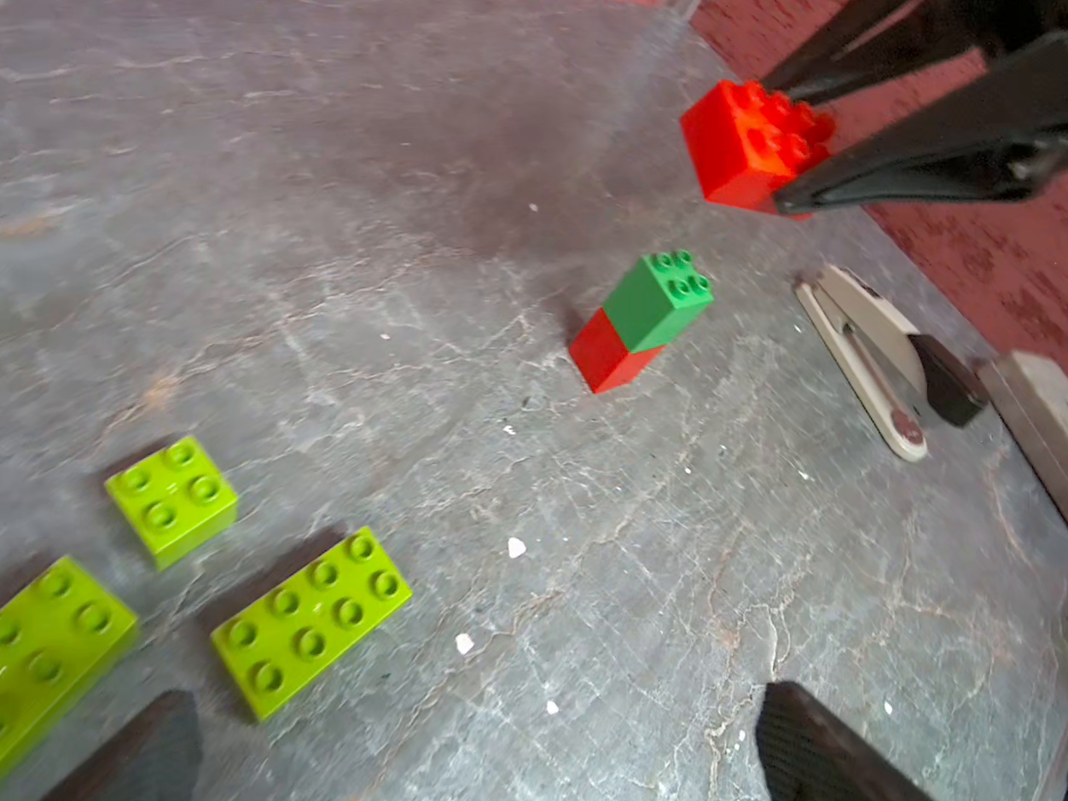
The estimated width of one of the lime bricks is 3 cm.
